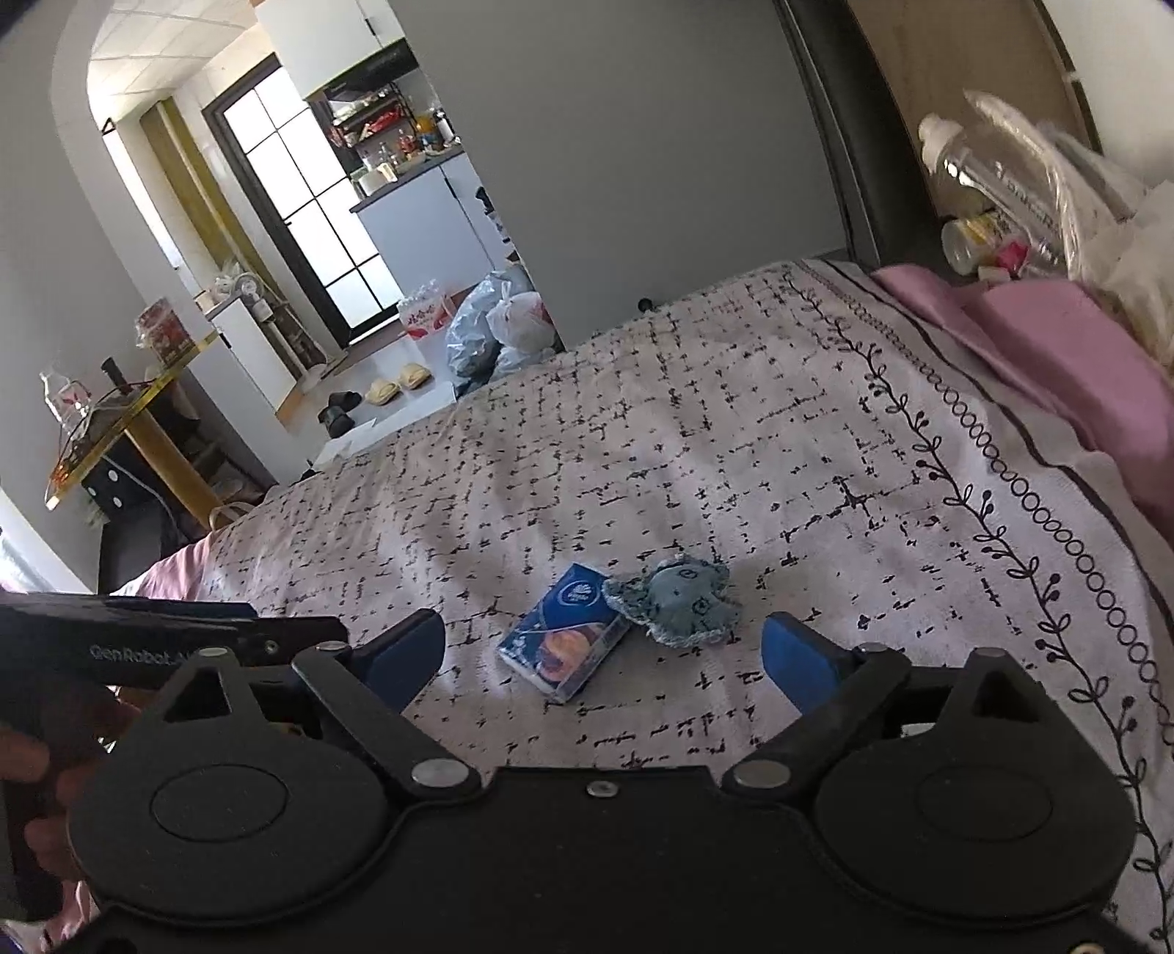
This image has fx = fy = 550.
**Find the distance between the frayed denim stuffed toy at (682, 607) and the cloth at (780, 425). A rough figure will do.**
156 mm

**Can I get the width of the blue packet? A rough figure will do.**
60 mm

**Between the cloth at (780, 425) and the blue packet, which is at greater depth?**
the cloth

